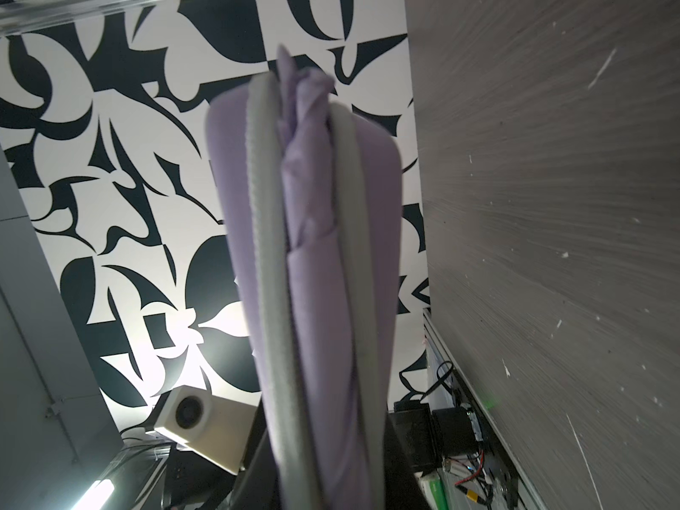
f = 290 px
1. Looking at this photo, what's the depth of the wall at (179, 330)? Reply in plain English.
The depth is 75.0 centimetres.
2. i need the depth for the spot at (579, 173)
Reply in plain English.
Approximately 19.3 centimetres.
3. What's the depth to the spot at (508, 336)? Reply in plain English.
About 31.7 centimetres from the camera.
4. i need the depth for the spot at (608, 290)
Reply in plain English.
The spot at (608, 290) sits about 18.3 centimetres away.
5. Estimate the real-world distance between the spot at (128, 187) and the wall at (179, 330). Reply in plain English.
About 34.7 centimetres, straight-line.
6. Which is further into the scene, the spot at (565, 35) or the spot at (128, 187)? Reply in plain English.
The spot at (128, 187) sits farther back.
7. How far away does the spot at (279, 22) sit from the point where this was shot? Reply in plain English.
The depth is 58.4 centimetres.
